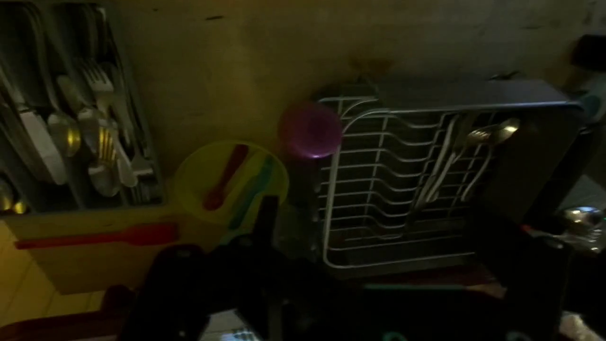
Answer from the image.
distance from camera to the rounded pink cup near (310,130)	38.8 centimeters
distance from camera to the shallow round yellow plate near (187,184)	57.3 centimeters
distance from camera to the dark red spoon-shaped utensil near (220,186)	58.5 centimeters
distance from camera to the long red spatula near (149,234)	63.0 centimeters
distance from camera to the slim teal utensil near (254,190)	59.6 centimeters
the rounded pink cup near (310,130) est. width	7.6 centimeters
